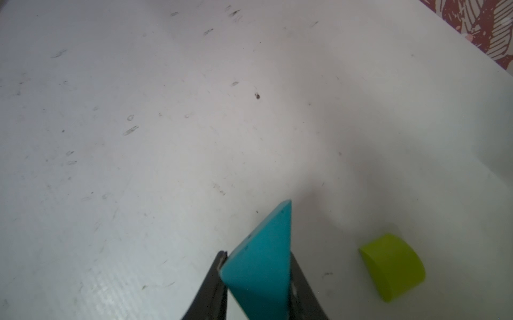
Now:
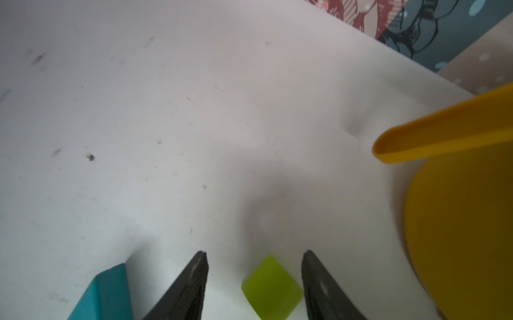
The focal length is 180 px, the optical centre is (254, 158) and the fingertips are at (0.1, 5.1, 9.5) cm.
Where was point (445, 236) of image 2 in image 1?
out of view
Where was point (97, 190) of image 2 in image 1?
[258, 122]
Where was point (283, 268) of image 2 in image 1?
[409, 247]
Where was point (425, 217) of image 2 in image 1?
out of view
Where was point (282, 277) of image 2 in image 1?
[408, 255]
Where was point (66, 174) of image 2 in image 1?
[238, 101]
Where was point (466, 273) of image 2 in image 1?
out of view
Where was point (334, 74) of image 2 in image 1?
[474, 103]
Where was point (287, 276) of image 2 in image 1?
[414, 255]
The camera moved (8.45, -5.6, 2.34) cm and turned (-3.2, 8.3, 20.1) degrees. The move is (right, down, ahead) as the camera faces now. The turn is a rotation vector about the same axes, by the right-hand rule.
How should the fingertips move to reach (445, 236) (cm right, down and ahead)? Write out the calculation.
Same point in image 1: out of view, so can't triangulate
Estimated depth ≈ 11.8 cm
Right of the camera ≈ 12.6 cm
Down from the camera ≈ 4.8 cm
From the fingertips = (right, down, depth) - fingertips = (12.6, 4.8, 11.8) - (0.1, 5.1, 9.5) = (12.5, -0.3, 2.3) cm
Would the fingertips close on that exact spot? no
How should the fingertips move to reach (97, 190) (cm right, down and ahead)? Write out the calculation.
Same point in image 1: (258, 122)
Lens distortion: small
Corrected for the turn = (258, 122) rotated by (3.2, -8.3, -20.1) degrees = (217, 117)
Disparity in x = 217 - 97 = 120 px
Pixels from centre = 217 - 254 = -37 px
Depth = (focal length · move right - pixels from centre · move ahead) / disparity = (180 · 8.45 - (-37) · 2.34) / 120 = (1521 - (-86.58)) / 120 = 1607.58 / 120 = 13.4 cm
Right of the camera ≈ -11.7 cm
Down from the camera ≈ 2.2 cm
From the fingertips = (right, down, depth) - fingertips = (-11.7, 2.2, 13.4) - (0.1, 5.1, 9.5) = (-11.8, -2.9, 3.9) cm
Would the fingertips close on that exact spot? no
